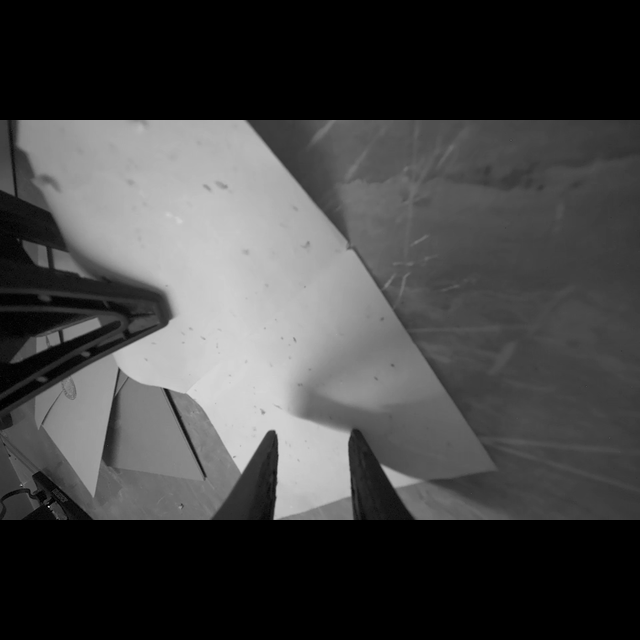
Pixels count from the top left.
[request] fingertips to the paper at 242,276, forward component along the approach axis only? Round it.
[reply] approximately 2 cm
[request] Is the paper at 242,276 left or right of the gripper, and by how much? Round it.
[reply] left by 3 cm
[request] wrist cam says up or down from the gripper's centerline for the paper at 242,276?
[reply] up
